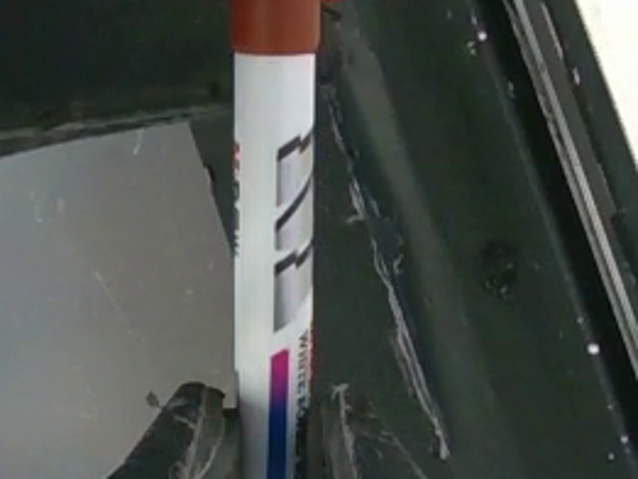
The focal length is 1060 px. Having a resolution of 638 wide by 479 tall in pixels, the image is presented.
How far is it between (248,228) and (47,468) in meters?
0.430

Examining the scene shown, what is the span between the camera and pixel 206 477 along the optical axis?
0.342 feet

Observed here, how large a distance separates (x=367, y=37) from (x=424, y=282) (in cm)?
7.4

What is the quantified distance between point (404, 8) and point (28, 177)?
0.243 meters

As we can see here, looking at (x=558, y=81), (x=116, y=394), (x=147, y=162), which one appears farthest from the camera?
(x=116, y=394)

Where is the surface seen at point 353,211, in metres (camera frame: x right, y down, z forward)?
(0.010, -0.008, 0.331)

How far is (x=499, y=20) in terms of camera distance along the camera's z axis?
283 mm

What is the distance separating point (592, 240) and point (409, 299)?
0.218 ft

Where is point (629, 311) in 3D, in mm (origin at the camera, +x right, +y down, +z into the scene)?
(78, 18, 270)

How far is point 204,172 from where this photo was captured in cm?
38.2

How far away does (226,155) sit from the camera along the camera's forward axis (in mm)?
370

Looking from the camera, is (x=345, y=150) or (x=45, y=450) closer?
(x=345, y=150)

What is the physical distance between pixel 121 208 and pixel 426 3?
18.0 centimetres

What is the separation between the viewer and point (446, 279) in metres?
0.310

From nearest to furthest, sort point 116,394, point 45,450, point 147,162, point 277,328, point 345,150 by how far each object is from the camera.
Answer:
point 277,328, point 345,150, point 147,162, point 116,394, point 45,450

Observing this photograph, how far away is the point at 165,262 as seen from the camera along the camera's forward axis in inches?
16.26

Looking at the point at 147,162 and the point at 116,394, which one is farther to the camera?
the point at 116,394

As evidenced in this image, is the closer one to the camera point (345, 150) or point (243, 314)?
point (243, 314)

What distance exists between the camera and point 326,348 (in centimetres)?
35.2

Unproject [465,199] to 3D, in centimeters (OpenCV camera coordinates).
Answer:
(4.1, -1.1, 30.0)

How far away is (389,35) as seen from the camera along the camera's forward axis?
1.015 ft

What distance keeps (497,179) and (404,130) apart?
0.114 ft

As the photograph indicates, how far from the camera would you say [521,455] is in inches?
11.89
